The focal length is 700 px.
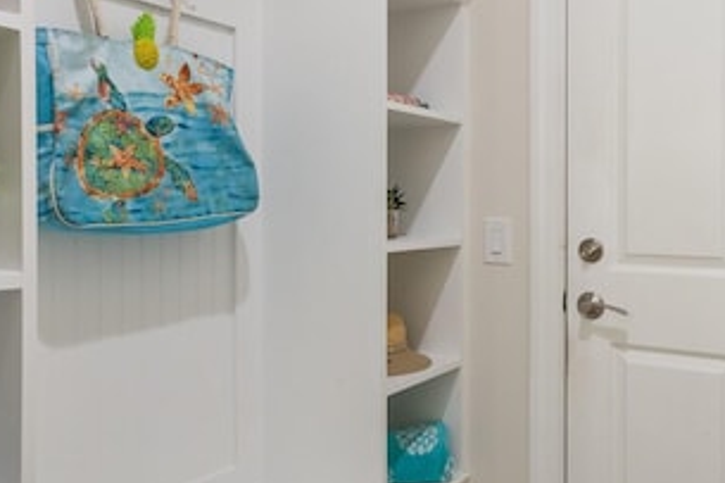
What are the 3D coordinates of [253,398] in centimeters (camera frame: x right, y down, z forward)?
(-27, 38, 175)

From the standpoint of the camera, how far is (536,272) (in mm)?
1748

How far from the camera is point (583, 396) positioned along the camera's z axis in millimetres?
1723

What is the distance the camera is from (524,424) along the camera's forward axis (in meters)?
1.80

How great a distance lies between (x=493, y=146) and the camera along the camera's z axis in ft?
5.94

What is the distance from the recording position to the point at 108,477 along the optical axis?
1.45 metres

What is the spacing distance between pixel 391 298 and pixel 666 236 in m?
0.78

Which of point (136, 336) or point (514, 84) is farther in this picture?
point (514, 84)

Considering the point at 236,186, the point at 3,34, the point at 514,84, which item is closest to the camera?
the point at 3,34

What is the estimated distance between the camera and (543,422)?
1.76 metres

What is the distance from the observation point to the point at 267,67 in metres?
1.71

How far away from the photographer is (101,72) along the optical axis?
1.26 m

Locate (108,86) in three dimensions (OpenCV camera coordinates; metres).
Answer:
(-0.46, -0.28, 1.27)

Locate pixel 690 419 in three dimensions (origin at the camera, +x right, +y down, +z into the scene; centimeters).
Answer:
(75, 40, 158)

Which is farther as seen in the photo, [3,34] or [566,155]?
[566,155]

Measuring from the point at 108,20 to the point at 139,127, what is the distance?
0.83 feet

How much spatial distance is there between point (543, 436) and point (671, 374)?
0.35m

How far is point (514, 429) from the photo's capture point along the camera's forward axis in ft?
5.97

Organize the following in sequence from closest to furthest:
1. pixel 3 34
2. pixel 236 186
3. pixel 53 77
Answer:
pixel 3 34 → pixel 53 77 → pixel 236 186

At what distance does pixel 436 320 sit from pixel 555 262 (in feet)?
1.24

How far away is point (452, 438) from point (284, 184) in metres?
0.83

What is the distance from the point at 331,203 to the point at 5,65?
0.82 metres

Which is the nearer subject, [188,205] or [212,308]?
[188,205]
